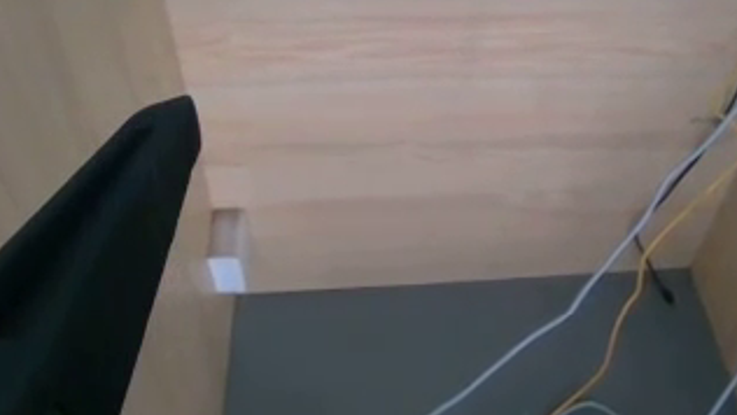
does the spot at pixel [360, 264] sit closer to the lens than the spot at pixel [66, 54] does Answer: nope
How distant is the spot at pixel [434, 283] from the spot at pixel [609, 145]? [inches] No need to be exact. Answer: ~14 inches
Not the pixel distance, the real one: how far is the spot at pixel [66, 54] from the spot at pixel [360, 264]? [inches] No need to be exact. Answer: ~27 inches
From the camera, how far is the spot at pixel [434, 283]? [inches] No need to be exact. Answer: ~48 inches
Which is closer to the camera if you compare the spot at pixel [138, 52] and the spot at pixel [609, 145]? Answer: the spot at pixel [138, 52]
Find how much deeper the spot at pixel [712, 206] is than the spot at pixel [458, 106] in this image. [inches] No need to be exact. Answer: ~7 inches
